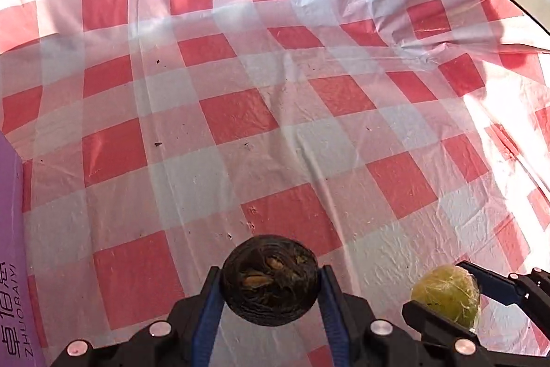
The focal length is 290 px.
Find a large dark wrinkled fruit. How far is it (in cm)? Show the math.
Pixel: (269, 275)
Edge pixels: (221, 280), (319, 280)
Size in the image = 319 - 221 = 98 px
Actual size ≈ 3.8 cm
Depth = focal length × actual size / size in the image = 290 × 3.8 / 98 = 11.2 cm
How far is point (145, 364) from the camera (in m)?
0.06
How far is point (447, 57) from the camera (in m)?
0.31
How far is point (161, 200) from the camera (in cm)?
19.7
